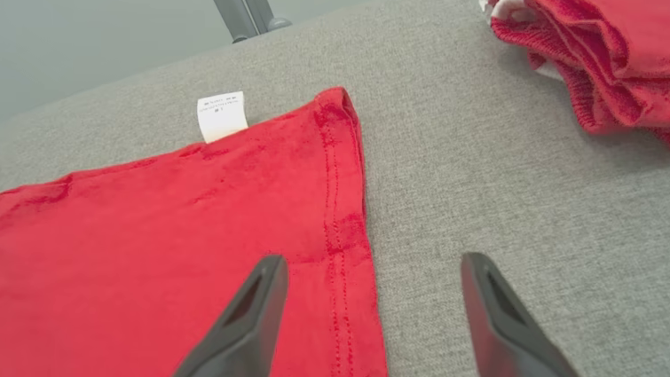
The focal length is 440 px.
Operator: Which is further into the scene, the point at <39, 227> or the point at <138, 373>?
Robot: The point at <39, 227>
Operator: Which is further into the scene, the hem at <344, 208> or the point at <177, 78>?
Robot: The point at <177, 78>
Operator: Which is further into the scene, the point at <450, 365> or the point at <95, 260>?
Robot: The point at <95, 260>
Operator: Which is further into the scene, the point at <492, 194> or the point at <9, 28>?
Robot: The point at <9, 28>
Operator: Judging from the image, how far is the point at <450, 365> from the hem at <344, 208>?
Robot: Roughly 3.1 inches
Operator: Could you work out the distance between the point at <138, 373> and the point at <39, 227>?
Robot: Roughly 5.1 inches
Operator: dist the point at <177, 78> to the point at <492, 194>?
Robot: Roughly 10.3 inches
